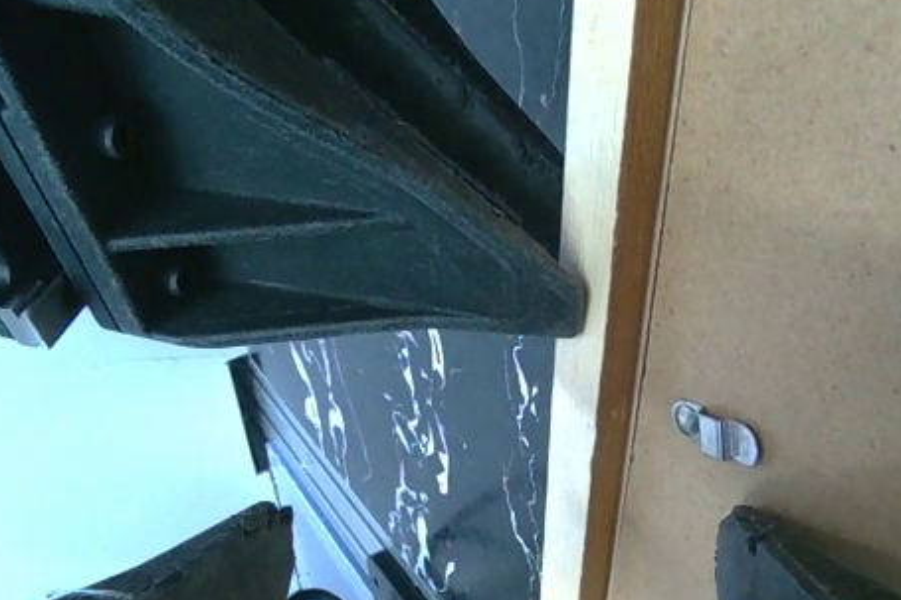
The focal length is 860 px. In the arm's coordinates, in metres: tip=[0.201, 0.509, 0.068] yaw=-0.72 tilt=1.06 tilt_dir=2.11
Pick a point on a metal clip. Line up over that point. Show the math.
Metal clip: pixel (729, 442)
Spot straight below the gripper: (661, 458)
Gap right in the picture: about 0.017 m
Gap up in the picture: about 0.015 m
Picture right, in the arm's axes = (cos(yaw), sin(yaw)) = (cos(-0.72), sin(-0.72)) = (0.752, -0.659)
Picture up, in the arm's axes = (-sin(yaw), cos(yaw)) = (0.659, 0.752)
Move = gap right * picture right + gap up * picture up = 0.017 * (0.752, -0.659) + 0.015 * (0.659, 0.752) = (0.023, 0.000) m
New position = tip + move = (0.201, 0.509) + (0.023, 0.000) = (0.224, 0.509) m
Length of the move = sqrt(0.023^2 + 0.000^2) = 0.023 m
Lined up before the move (within 0.02 m)? 0.023 >= 0.02, so no
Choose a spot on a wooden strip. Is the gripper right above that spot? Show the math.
Wooden strip: pixel (618, 12)
Spot straight below the gripper: (661, 458)
Gap right in the picture: about -0.008 m
Gap up in the picture: about 0.078 m
Picture right, in the arm's axes = (cos(yaw), sin(yaw)) = (cos(-0.72), sin(-0.72)) = (0.752, -0.659)
Picture up, in the arm's axes = (-sin(yaw), cos(yaw)) = (0.659, 0.752)
Move = gap right * picture right + gap up * picture up = -0.008 * (0.752, -0.659) + 0.078 * (0.659, 0.752) = (0.045, 0.064) m
New position = tip + move = (0.201, 0.509) + (0.045, 0.064) = (0.246, 0.573) m
Length of the move = sqrt(0.045^2 + 0.064^2) = 0.078 m
Lined up (within 0.02 m)? 0.078 >= 0.02, so no
